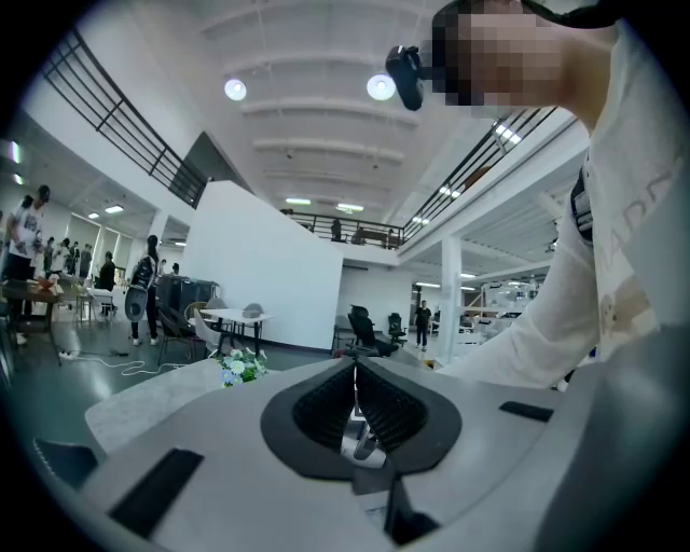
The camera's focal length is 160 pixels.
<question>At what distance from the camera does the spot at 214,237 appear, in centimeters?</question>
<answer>Roughly 315.5 centimeters from the viewpoint.</answer>
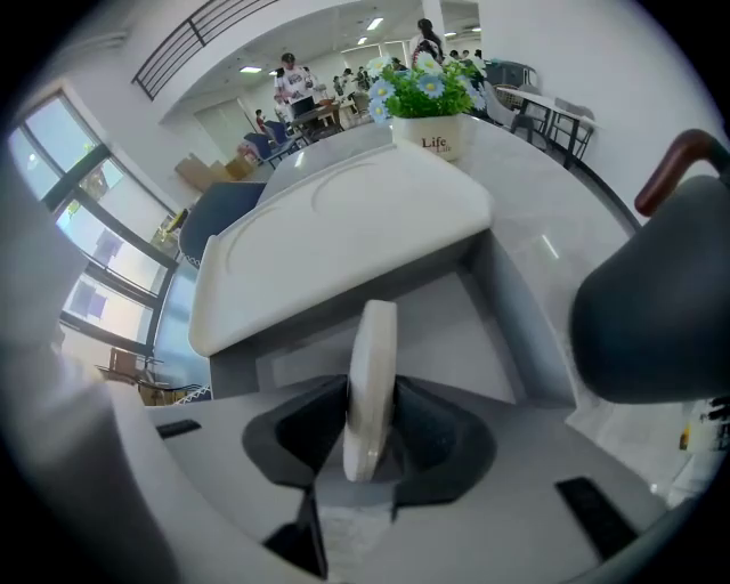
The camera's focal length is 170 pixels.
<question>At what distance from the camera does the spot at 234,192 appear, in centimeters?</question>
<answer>Roughly 35.1 centimeters from the viewpoint.</answer>
